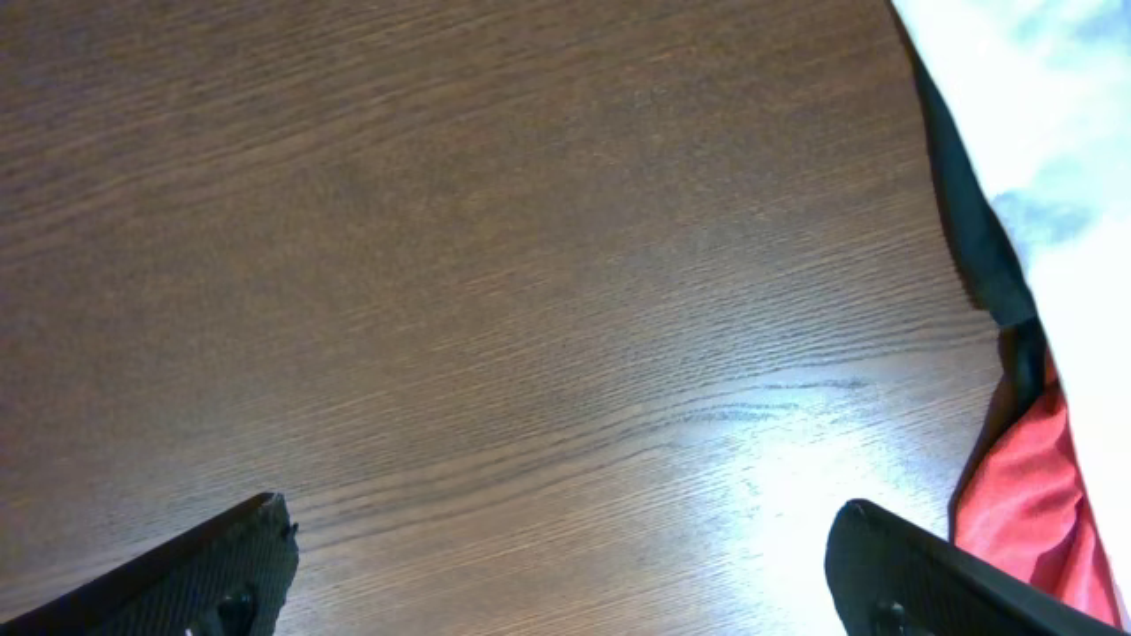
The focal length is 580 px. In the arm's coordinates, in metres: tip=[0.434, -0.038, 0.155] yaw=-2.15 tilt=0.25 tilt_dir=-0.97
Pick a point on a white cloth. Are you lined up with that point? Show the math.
White cloth: at (1027, 59)
Spot straight below the gripper: (527, 320)
Offset right in the image ≈ 0.197 m
Offset up in the image ≈ 0.108 m
Image right, in the arm's axes = (cos(yaw), sin(yaw)) = (cos(-2.15), sin(-2.15)) = (-0.547, -0.837)
Image up, in the arm's axes = (-sin(yaw), cos(yaw)) = (0.837, -0.547)
Move = offset right × image right + offset up × image up = 0.197 × (-0.547, -0.837) + 0.108 × (0.837, -0.547) = (-0.017, -0.224) m
Goal = tip + move = (0.434, -0.038) + (-0.017, -0.224) = (0.417, -0.262) m
Length of the move = √((-0.017)² + (-0.224)²) = 0.225 m
Lined up (within 0.02 m)? 0.225 ≥ 0.02, so no
